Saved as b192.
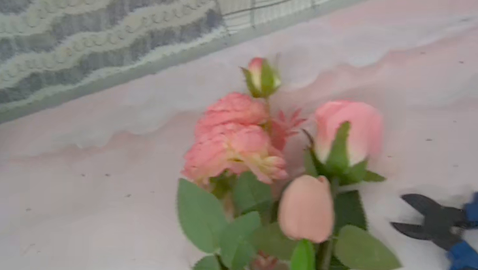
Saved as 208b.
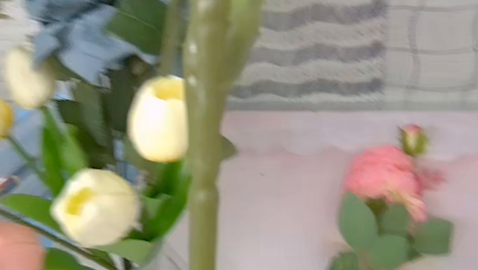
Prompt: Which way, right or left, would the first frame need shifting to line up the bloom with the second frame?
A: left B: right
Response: A

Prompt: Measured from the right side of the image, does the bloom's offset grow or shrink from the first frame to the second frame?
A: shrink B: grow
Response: B

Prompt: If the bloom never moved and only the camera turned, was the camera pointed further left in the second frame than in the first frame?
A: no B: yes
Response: A

